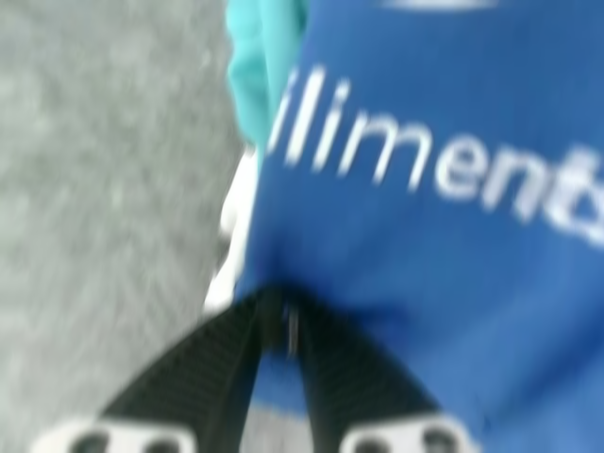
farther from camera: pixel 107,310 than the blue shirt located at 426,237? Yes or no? yes
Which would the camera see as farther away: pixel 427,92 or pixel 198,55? pixel 198,55
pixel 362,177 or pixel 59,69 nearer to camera pixel 362,177
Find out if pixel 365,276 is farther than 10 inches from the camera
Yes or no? no
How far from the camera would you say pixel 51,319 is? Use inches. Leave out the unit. 7.7
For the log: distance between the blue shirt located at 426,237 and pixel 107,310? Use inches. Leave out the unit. 6.0
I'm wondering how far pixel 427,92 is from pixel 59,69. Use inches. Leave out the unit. 5.4
